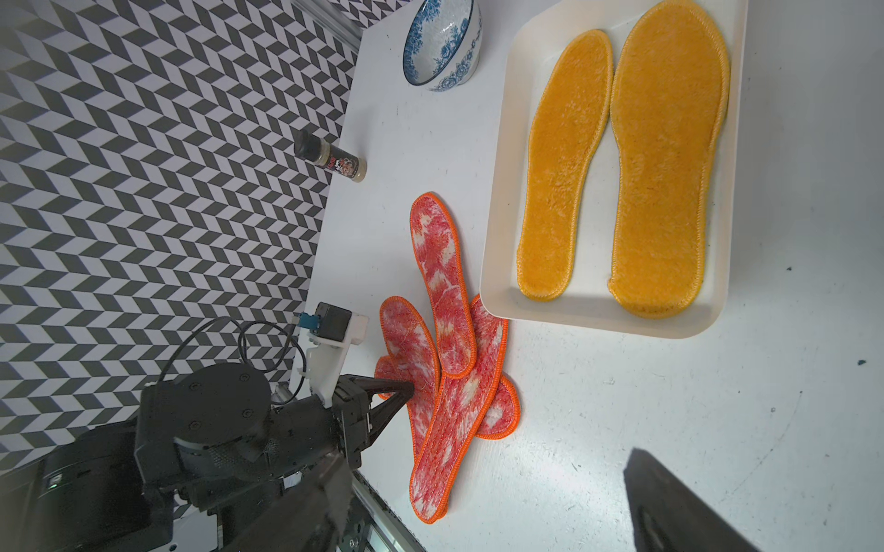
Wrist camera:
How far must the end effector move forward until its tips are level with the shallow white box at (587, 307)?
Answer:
About 6.5 inches.
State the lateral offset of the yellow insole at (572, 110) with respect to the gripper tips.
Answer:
Right 3.9 inches.
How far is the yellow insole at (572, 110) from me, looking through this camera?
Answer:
About 11.2 inches.
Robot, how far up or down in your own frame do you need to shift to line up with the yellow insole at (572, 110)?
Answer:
Up 3.9 inches.
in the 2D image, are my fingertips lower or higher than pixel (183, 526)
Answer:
Higher.
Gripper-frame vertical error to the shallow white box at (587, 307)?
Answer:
Down 1.7 inches.
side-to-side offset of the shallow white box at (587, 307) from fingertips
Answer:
Right 4.1 inches.
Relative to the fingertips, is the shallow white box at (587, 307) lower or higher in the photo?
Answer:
Higher.
